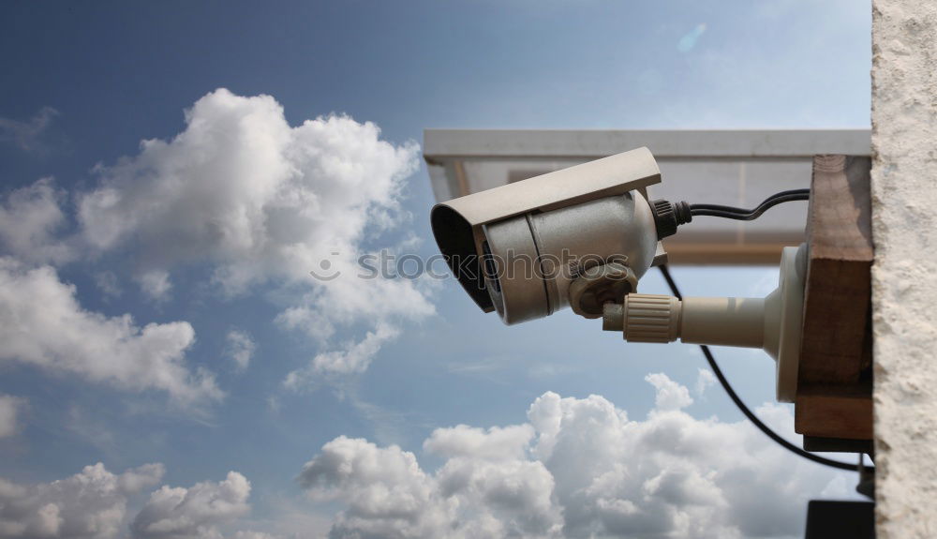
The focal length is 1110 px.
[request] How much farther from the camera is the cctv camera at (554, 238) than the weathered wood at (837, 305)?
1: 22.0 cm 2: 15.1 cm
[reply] 2: 15.1 cm
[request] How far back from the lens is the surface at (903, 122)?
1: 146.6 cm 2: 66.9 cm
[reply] 2: 66.9 cm
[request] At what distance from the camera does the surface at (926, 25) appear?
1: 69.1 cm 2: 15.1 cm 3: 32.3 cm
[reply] 1: 69.1 cm
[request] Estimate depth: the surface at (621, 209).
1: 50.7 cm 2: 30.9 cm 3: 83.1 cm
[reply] 3: 83.1 cm
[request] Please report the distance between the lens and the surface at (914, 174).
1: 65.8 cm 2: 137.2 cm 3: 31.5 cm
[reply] 1: 65.8 cm
